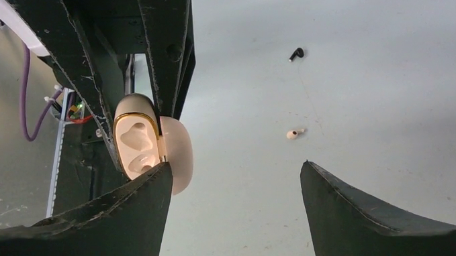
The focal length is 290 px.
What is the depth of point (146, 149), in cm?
16.1
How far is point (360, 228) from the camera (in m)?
0.079
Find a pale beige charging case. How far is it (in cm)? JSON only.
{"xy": [146, 148], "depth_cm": 16.1}
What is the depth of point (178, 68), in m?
0.147
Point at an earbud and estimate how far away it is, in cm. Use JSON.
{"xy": [293, 133], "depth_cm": 46.2}
